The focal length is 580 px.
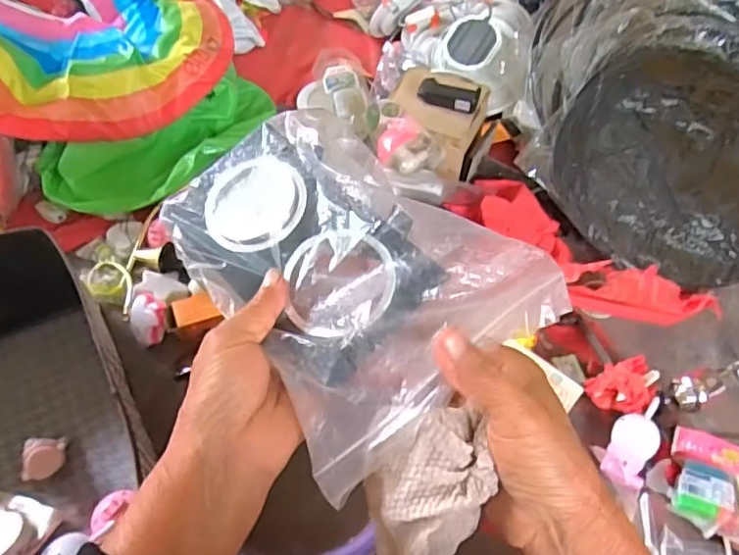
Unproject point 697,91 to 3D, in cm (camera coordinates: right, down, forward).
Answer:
(58.4, -33.1, 103.3)

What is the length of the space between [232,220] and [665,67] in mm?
970

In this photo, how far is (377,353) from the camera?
28.8 cm

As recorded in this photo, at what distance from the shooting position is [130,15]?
1178 millimetres

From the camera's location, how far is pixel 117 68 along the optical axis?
1002 mm

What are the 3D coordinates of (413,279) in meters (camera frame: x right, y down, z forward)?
(0.023, 0.001, 0.300)

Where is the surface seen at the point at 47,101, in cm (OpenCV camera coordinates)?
(-54.9, -30.0, 98.8)

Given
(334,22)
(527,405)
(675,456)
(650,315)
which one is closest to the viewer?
(527,405)

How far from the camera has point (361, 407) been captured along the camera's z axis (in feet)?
0.926

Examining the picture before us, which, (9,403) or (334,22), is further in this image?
(334,22)

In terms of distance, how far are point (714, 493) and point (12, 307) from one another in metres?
1.020

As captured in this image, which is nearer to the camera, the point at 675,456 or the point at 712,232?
the point at 675,456

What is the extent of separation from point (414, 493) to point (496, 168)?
2.755ft

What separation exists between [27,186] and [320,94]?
560 millimetres

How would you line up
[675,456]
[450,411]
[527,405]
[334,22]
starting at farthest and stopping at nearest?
[334,22], [675,456], [450,411], [527,405]

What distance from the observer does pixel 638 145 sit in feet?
3.284

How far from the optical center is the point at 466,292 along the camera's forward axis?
298 mm

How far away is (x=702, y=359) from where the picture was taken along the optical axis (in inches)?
35.42

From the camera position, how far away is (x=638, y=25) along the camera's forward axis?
1.045 metres

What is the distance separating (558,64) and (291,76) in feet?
1.837

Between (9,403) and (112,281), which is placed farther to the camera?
(112,281)

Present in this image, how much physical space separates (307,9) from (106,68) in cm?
60.5

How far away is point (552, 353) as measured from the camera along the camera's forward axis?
0.894 metres
